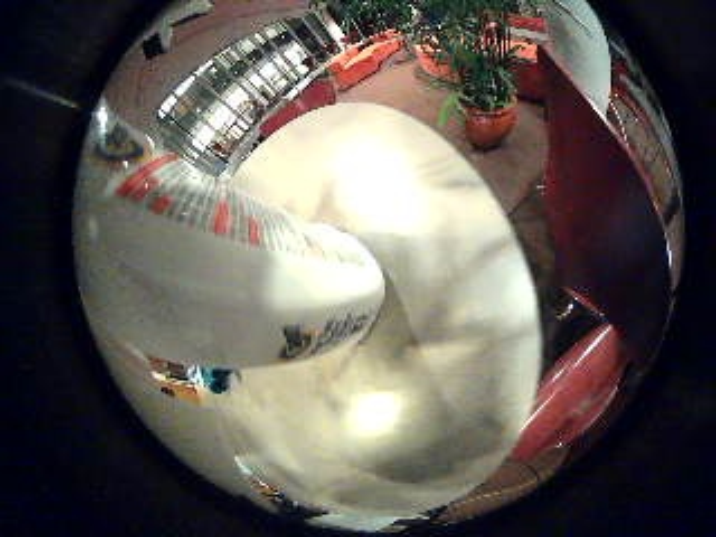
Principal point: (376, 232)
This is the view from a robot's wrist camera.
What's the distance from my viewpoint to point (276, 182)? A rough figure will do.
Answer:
239 mm
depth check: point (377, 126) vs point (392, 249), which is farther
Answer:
point (377, 126)
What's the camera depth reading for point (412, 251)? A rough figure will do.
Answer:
102 mm
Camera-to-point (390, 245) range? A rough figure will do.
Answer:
111 mm
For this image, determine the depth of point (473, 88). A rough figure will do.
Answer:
593 mm
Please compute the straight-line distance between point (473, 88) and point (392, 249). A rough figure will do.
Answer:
932 mm
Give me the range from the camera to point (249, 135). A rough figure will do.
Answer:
2844 mm
